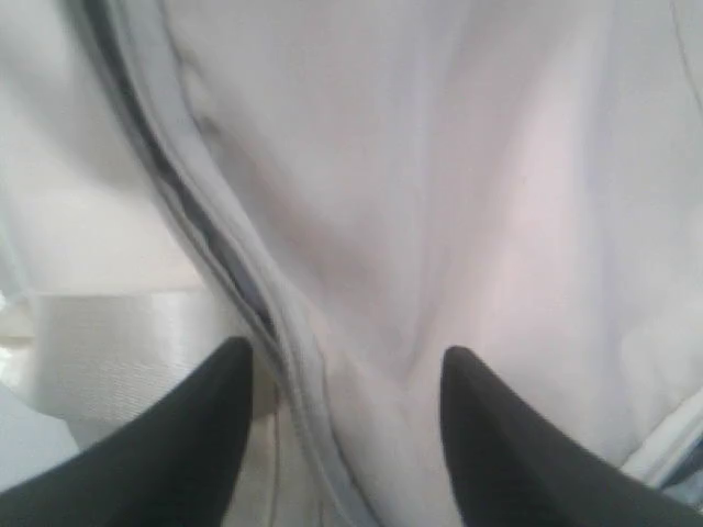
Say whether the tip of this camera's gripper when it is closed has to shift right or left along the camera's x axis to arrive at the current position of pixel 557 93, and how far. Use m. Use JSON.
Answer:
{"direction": "right", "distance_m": 0.070}

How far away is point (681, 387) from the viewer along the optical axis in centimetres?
19.1

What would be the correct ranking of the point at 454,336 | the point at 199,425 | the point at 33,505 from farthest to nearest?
the point at 454,336, the point at 199,425, the point at 33,505

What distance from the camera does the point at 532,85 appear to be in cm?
18.4

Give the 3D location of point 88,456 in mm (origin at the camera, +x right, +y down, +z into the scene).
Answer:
(-35, 29, 73)

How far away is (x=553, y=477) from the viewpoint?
0.07 m

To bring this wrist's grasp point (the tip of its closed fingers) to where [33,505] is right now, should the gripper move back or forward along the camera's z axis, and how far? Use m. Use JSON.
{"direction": "back", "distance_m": 0.061}

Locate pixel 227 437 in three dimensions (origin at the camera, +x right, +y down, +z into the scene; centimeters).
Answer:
(-2.2, 3.6, 9.9)

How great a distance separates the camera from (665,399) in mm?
183

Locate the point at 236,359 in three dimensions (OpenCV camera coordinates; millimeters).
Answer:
(-22, 23, 104)

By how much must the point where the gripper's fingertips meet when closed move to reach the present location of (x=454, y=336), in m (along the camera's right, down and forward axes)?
(0.033, -0.002, 0.050)

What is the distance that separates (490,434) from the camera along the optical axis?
89 millimetres

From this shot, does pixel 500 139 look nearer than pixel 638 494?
No

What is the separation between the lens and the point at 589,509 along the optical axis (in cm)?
6.3

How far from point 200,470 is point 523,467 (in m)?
0.05

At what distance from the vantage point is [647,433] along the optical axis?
178 millimetres

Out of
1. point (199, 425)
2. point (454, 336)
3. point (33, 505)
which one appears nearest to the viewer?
point (33, 505)

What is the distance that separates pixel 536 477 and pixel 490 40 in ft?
0.50

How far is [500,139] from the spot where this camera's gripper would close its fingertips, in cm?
10.3

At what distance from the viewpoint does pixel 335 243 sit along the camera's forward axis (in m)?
0.17

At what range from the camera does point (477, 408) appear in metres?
0.10

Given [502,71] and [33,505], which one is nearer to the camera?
[33,505]

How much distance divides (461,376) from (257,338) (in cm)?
6.2

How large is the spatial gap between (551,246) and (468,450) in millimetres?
93

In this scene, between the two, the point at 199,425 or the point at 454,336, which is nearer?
the point at 199,425

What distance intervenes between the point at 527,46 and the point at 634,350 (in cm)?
10.9

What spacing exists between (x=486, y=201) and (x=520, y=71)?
46mm
